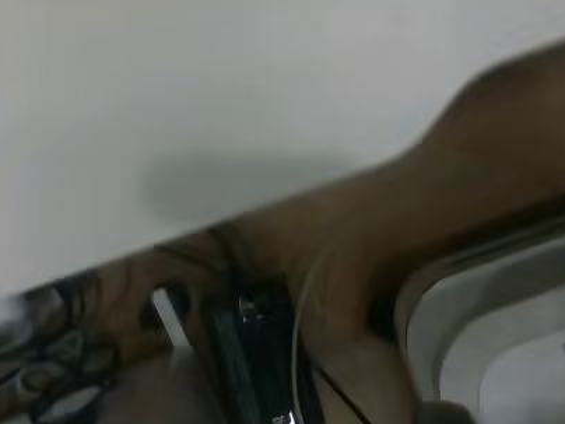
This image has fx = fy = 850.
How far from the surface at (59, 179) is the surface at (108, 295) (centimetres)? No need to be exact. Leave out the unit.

91

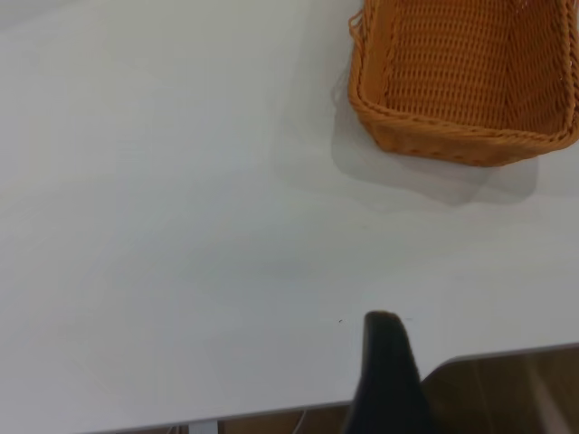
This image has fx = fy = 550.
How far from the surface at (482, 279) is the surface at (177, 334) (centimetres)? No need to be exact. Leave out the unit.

27

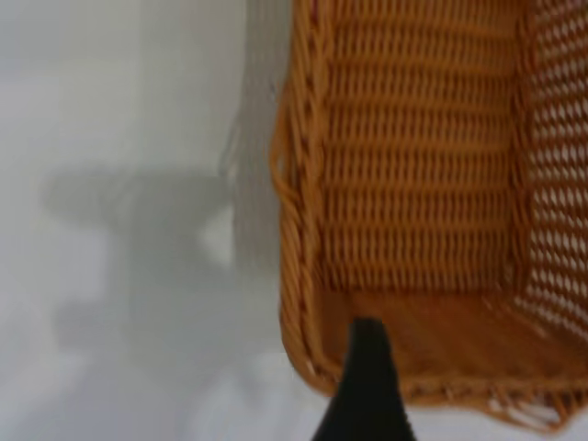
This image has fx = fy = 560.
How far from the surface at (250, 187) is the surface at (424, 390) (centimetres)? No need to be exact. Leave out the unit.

15

